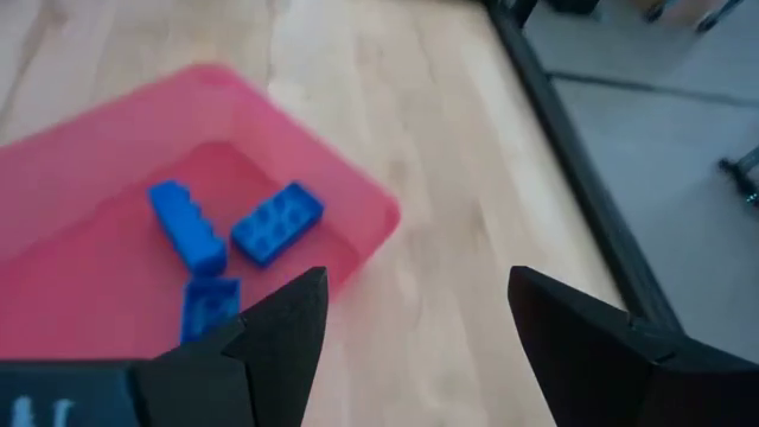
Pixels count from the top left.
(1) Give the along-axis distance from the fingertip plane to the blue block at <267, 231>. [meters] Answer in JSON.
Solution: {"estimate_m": 0.148}
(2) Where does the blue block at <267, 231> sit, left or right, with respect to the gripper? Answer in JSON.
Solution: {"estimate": "left"}
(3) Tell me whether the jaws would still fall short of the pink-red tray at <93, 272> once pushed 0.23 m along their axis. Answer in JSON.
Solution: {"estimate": false}
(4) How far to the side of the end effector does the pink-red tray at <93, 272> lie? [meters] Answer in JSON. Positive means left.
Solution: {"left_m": 0.194}
